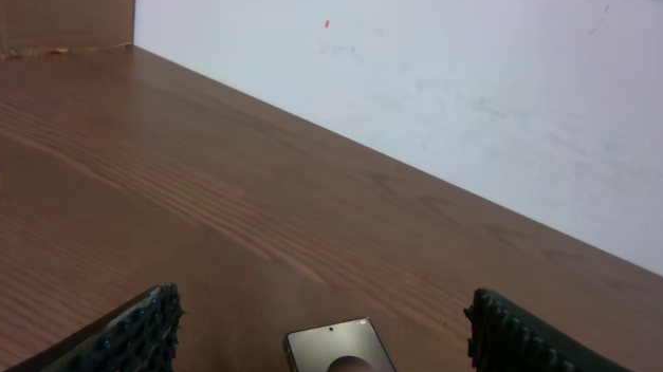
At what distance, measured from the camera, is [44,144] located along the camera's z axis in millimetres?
347

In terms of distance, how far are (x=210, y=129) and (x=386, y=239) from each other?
0.284 m

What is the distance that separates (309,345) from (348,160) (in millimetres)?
342

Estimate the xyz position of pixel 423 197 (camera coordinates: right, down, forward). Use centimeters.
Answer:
(14.3, 1.7, 53.6)

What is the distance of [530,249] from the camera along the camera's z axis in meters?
0.516

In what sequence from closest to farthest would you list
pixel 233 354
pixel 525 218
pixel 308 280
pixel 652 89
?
pixel 233 354
pixel 308 280
pixel 652 89
pixel 525 218

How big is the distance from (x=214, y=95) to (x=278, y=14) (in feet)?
0.563

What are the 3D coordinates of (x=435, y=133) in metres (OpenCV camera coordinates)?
(0.177, -0.090, 0.588)

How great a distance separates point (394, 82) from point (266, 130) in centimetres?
22.3

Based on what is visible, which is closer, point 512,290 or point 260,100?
point 512,290

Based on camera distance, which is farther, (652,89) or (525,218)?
(525,218)

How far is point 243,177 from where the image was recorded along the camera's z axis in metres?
0.418

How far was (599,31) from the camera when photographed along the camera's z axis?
0.470 meters

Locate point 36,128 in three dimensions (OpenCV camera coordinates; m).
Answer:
(-0.313, -0.061, 0.362)

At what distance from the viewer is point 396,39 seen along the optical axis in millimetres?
534

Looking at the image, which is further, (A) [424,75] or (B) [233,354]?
(A) [424,75]

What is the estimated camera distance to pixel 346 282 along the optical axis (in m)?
0.331

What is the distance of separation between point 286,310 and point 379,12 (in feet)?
1.486

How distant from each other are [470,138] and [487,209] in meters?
0.124

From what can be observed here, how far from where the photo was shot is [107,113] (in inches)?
16.90

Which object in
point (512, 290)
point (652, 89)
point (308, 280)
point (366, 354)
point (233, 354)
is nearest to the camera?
point (233, 354)

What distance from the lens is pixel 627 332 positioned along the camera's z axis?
16.78 inches

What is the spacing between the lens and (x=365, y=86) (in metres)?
0.578
